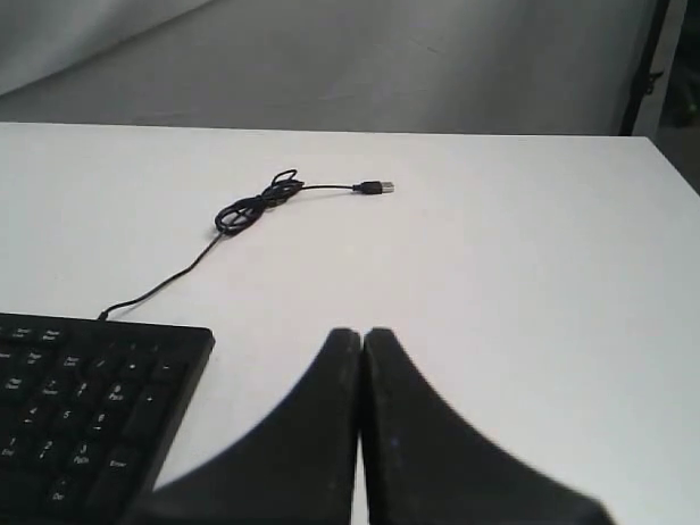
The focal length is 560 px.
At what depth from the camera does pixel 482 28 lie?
0.943 metres

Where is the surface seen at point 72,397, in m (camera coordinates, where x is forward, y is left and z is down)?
(0.289, 0.140, 0.068)

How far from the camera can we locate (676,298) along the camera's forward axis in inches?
15.13

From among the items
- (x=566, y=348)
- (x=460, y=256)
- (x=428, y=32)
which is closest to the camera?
(x=566, y=348)

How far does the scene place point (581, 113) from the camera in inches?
39.61

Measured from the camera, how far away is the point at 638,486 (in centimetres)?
27.6

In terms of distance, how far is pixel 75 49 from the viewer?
1.029m

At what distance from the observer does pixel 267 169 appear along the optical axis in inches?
21.99

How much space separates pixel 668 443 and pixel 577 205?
242 millimetres

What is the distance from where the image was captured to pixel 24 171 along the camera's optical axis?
1.854 feet

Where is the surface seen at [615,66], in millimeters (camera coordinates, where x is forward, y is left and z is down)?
(959, -457, -338)

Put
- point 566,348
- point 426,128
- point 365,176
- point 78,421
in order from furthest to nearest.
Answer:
point 426,128, point 365,176, point 566,348, point 78,421

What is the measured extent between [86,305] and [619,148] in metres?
0.518

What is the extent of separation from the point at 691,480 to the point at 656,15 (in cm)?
87.3

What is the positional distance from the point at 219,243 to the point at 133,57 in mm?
742

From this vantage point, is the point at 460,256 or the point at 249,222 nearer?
the point at 460,256

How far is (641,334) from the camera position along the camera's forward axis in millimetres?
358

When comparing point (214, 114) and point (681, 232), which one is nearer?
point (681, 232)

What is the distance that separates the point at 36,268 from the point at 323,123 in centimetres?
71.1

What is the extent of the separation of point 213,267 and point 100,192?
0.178 m

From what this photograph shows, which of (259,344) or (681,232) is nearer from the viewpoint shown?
(259,344)

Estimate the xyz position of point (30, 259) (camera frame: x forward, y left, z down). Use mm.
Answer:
(438, 247, -2)

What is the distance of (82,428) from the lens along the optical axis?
0.275 m
